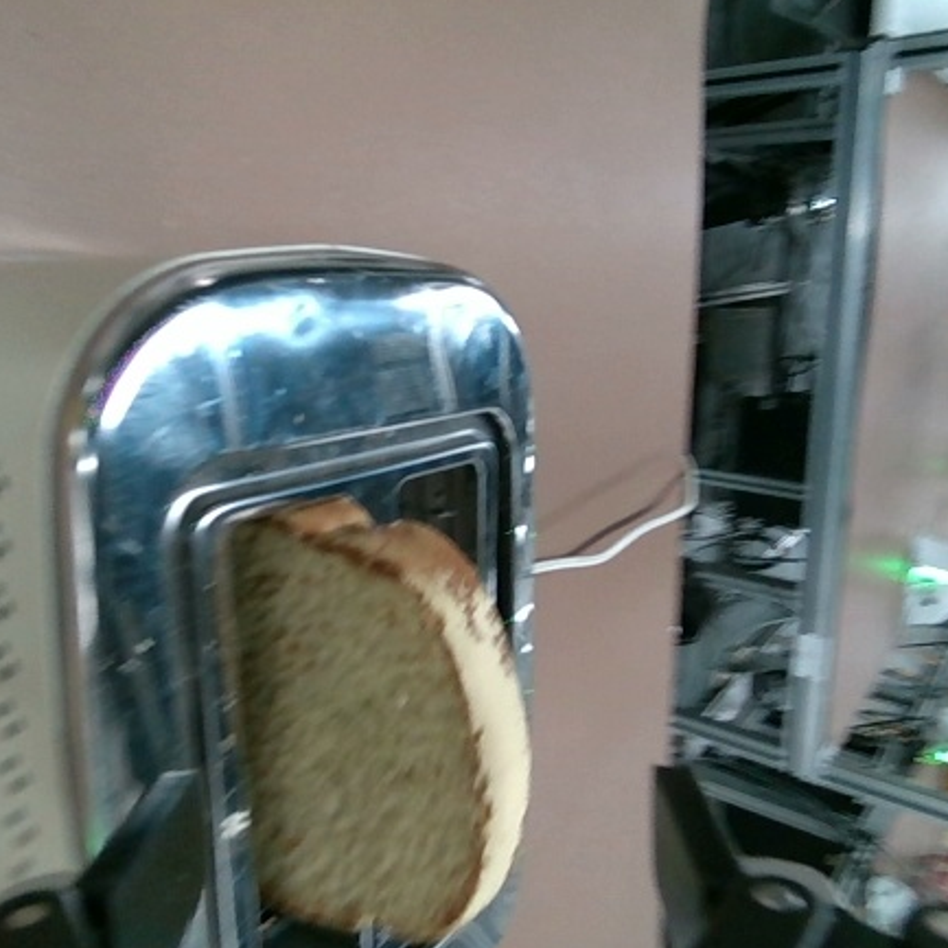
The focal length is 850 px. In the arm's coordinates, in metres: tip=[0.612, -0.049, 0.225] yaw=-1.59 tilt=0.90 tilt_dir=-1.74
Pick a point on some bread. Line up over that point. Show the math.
Bread: pixel (366, 653)
Spot straight below the gripper: (261, 711)
Offset right in the image ≈ 0.011 m
Offset up in the image ≈ 0.018 m
Image right, in the arm's axes = (cos(yaw), sin(yaw)) = (cos(-1.59), sin(-1.59)) = (-0.019, -1.000)
Image up, in the arm's axes = (-sin(yaw), cos(yaw)) = (1.000, -0.019)
Move = offset right × image right + offset up × image up = 0.011 × (-0.019, -1.000) + 0.018 × (1.000, -0.019) = (0.018, -0.011) m
New position = tip + move = (0.612, -0.049) + (0.018, -0.011) = (0.630, -0.060) m
Length of the move = √(0.018² + (-0.011)²) = 0.021 m
Lined up to begin with (within 0.02 m)? 0.021 ≥ 0.02, so no
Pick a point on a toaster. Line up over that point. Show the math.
Toaster: pixel (36, 436)
Spot straight below the gripper: (261, 711)
Offset right in the image ≈ -0.038 m
Offset up in the image ≈ 0.069 m
Image right, in the arm's axes = (cos(yaw), sin(yaw)) = (cos(-1.59), sin(-1.59)) = (-0.019, -1.000)
Image up, in the arm's axes = (-sin(yaw), cos(yaw)) = (1.000, -0.019)
Move = offset right × image right + offset up × image up = -0.038 × (-0.019, -1.000) + 0.069 × (1.000, -0.019) = (0.070, 0.037) m
New position = tip + move = (0.612, -0.049) + (0.070, 0.037) = (0.682, -0.012) m
Length of the move = √(0.070² + 0.037²) = 0.079 m
Lined up to begin with (within 0.02 m)? 0.079 ≥ 0.02, so no
